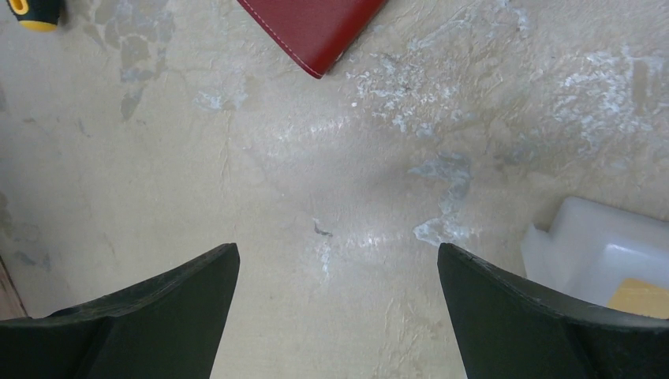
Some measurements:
Does the red cover at (314, 27) appear on the right-hand side relative to the gripper? Return a boolean. false
lateral delta fingertips to the yellow-black screwdriver at (38, 20)
Tell me briefly. Probably 208 millimeters to the left.
What's the along-axis gap between the gripper tips and the red cover at (314, 27)? Tell me briefly. Approximately 94 millimeters.
If the end effector travels 70 millimeters straight along where it's pointed, does it stop short of the yellow-black screwdriver at (38, 20)? Return a boolean. true
